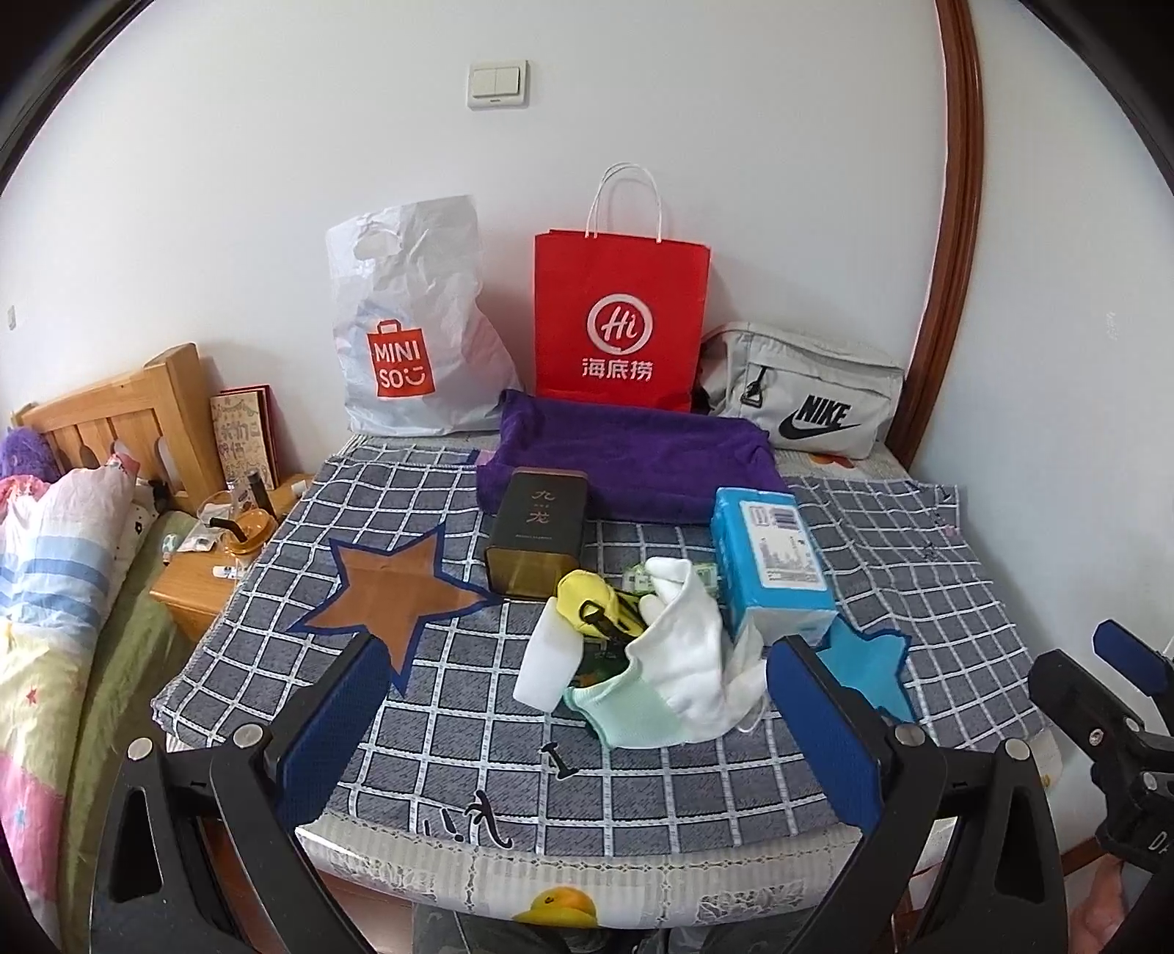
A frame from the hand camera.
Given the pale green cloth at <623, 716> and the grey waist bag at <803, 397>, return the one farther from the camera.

the grey waist bag

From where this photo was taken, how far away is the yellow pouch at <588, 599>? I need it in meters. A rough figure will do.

approximately 0.31m

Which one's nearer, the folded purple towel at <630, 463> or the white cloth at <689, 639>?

the white cloth

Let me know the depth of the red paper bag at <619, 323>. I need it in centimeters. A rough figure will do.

approximately 57cm

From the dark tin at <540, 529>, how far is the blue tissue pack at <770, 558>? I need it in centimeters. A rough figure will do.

approximately 20cm

